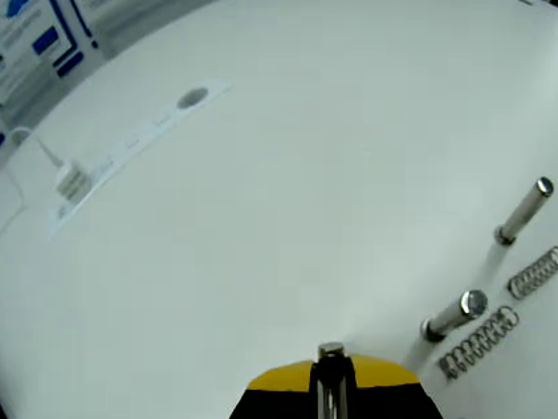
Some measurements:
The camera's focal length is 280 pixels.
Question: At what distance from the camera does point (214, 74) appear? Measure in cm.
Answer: It's about 33.7 cm away.

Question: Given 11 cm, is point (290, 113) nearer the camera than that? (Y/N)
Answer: N

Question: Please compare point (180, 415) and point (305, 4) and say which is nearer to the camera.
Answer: Point (180, 415), I think.

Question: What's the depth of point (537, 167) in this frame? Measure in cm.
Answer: Depth: 15.9 cm.

